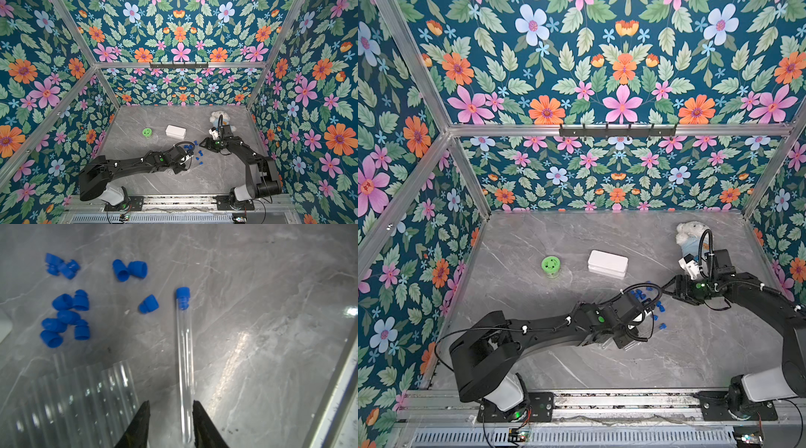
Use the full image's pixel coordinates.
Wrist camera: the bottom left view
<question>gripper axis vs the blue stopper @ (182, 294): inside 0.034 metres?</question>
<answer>no</answer>
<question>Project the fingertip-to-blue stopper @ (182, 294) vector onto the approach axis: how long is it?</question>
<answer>The blue stopper @ (182, 294): 0.078 metres.</answer>
